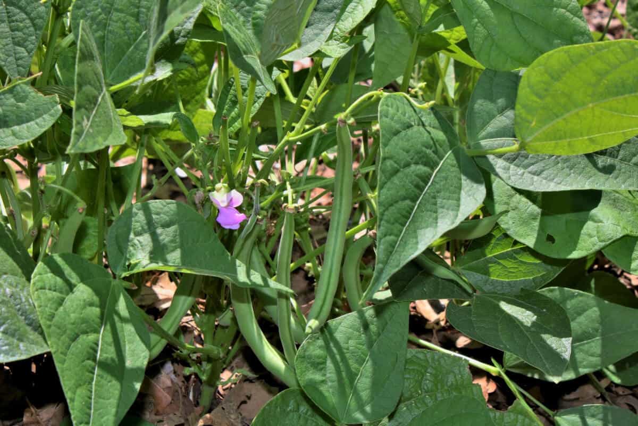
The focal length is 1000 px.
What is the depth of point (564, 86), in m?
0.53
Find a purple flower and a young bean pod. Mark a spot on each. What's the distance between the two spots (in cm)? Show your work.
Purple flower: pixel (227, 206), depth ≈ 57.5 cm
Young bean pod: pixel (334, 231), depth ≈ 58.2 cm
Offset across the image ≈ 6.3 cm
Depth offset = 58.2 − 57.5 = 0.7 cm
Straight-line distance = √(offset across the image² + depth offset²) = √(6.3² + 0.7²) = 6.3 cm
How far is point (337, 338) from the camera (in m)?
0.60
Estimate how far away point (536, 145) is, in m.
0.54
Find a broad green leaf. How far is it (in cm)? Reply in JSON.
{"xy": [420, 185], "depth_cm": 51.9}
